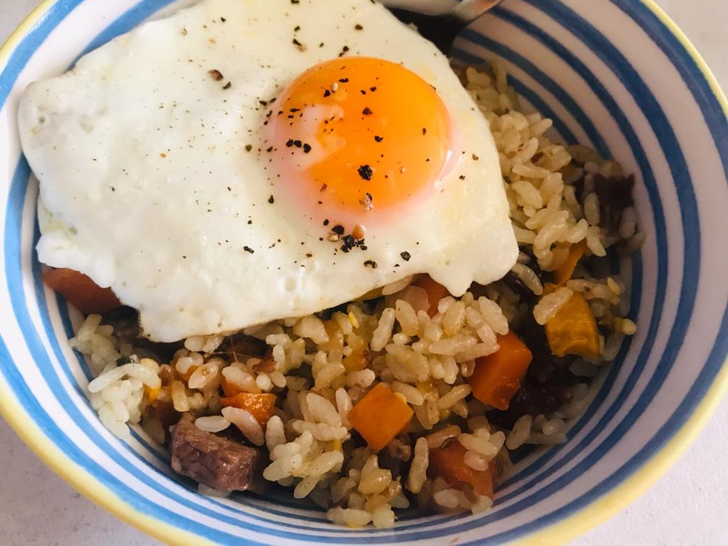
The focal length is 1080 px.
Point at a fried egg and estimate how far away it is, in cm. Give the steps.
Position in the image: (263, 162)
Edge pixels: (30, 165), (496, 157)
Size in the image = sqrt((496 - 30)^2 + (165 - 157)^2) = 466 px
Real size ≈ 10.4 cm
Depth = focal length * real size / size in the image = 1080 * 10.4 / 466 = 24.1 cm
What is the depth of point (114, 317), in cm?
25.0
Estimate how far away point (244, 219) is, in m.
0.24
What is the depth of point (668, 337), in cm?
22.8
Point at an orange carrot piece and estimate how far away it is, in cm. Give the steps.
Position in the image: (500, 372)
Edge pixels: (483, 403), (519, 339)
Size in the image = sqrt((519 - 483)^2 + (403 - 339)^2) = 73 px
Real size ≈ 1.7 cm
Depth = focal length * real size / size in the image = 1080 * 1.7 / 73 = 25.2 cm
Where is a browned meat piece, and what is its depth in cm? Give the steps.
Position in the image: (215, 458)
Edge pixels: (172, 438), (264, 481)
Size in the image = sqrt((264 - 172)^2 + (481 - 438)^2) = 102 px
Real size ≈ 2.1 cm
Depth = focal length * real size / size in the image = 1080 * 2.1 / 102 = 22.2 cm
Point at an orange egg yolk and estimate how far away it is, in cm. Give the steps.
Position in the image: (358, 138)
Edge pixels: (267, 138), (450, 136)
Size in the image = sqrt((450 - 267)^2 + (138 - 136)^2) = 183 px
Real size ≈ 4.1 cm
Depth = focal length * real size / size in the image = 1080 * 4.1 / 183 = 24.2 cm
